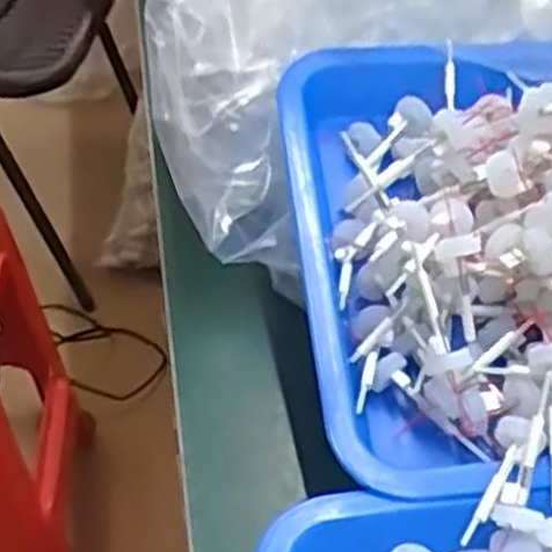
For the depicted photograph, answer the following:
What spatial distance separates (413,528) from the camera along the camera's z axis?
38.1 centimetres

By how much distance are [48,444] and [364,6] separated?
0.805 meters

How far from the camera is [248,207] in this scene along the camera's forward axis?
0.510 metres

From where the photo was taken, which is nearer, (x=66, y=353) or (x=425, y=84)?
(x=425, y=84)

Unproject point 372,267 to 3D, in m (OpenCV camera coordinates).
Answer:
(0.047, -0.003, 0.457)

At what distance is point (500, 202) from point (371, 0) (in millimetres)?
145

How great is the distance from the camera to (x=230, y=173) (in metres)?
0.520

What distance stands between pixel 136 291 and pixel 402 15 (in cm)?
122.8

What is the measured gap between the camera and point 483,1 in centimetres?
56.2

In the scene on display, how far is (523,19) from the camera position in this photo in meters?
0.545

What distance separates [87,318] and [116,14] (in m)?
0.692

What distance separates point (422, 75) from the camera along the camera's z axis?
535mm

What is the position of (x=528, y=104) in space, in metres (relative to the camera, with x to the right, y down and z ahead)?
(0.115, -0.076, 0.444)

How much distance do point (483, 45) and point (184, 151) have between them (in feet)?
0.582

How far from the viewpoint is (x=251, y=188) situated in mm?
520

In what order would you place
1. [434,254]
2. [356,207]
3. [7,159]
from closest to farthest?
1. [434,254]
2. [356,207]
3. [7,159]

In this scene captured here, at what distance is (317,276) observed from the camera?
0.445 meters

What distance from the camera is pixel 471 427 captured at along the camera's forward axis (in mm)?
414

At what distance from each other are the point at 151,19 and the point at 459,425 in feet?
0.832

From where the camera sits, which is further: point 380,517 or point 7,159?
point 7,159

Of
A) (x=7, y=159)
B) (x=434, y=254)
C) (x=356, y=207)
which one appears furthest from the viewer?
(x=7, y=159)

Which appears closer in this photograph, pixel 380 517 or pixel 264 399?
pixel 380 517

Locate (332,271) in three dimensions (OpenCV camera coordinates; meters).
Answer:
(0.027, -0.001, 0.458)
